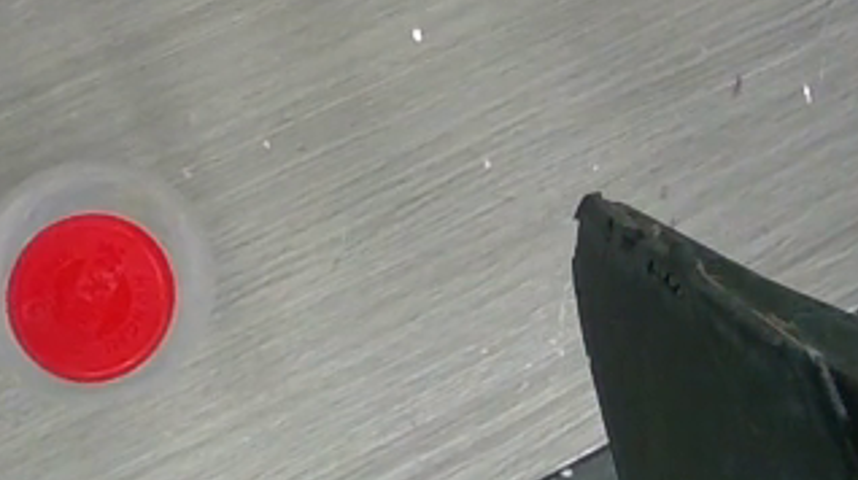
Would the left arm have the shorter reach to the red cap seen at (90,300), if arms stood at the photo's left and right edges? yes
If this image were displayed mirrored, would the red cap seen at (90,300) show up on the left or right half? right
